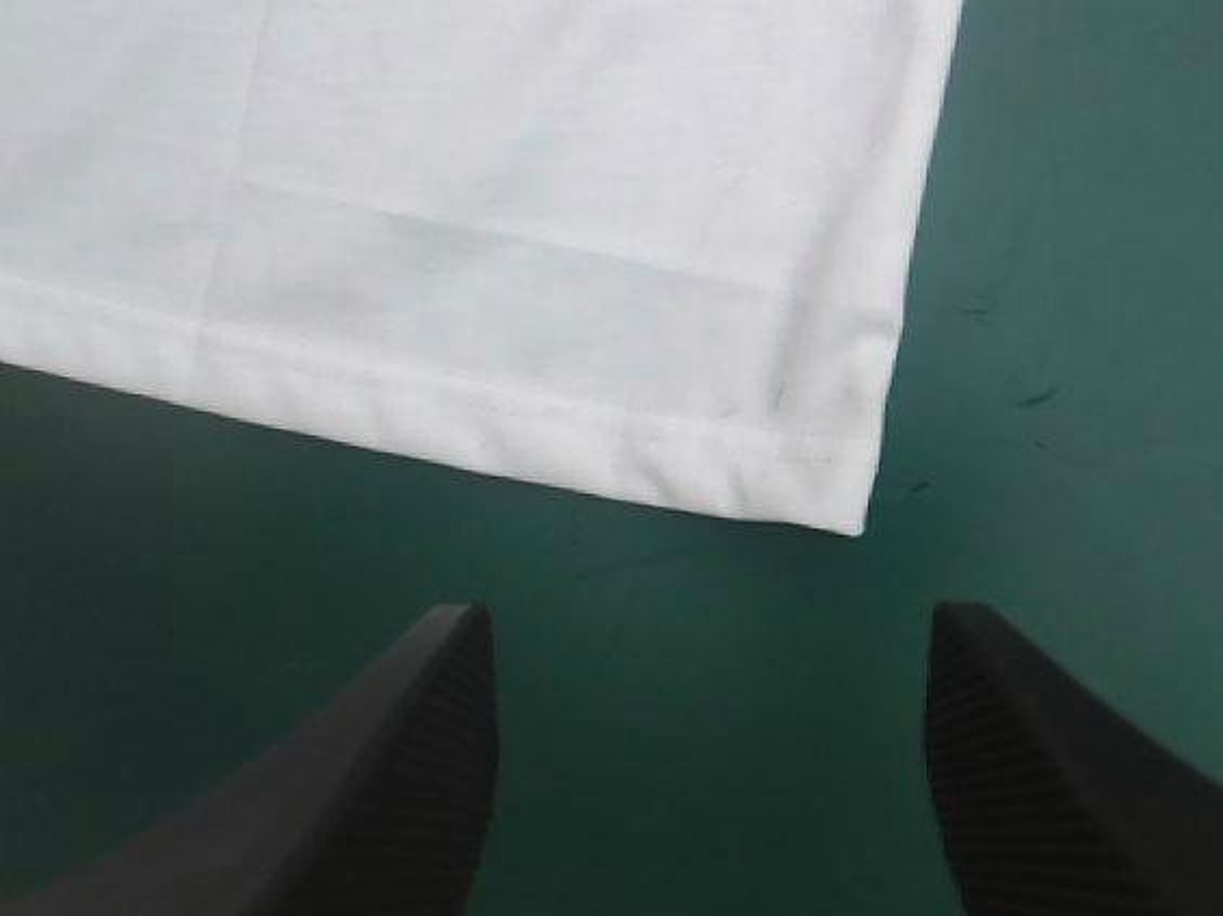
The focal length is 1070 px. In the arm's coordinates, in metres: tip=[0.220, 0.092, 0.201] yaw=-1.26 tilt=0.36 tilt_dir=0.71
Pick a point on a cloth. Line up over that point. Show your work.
Cloth: pixel (546, 206)
Where the gripper would land: (770, 526)
Gap right in the image ≈ -0.054 m
Gap up in the image ≈ 0.072 m
Image right, in the arm's axes = (cos(yaw), sin(yaw)) = (cos(-1.26), sin(-1.26)) = (0.306, -0.952)
Image up, in the arm's axes = (-sin(yaw), cos(yaw)) = (0.952, 0.306)
Move = gap right × image right + gap up × image up = -0.054 × (0.306, -0.952) + 0.072 × (0.952, 0.306) = (0.052, 0.073) m
New position = tip + move = (0.220, 0.092) + (0.052, 0.073) = (0.272, 0.165) m
Length of the move = √(0.052² + 0.073²) = 0.090 m
Already lined up (within 0.02 m)? 0.090 ≥ 0.02, so no
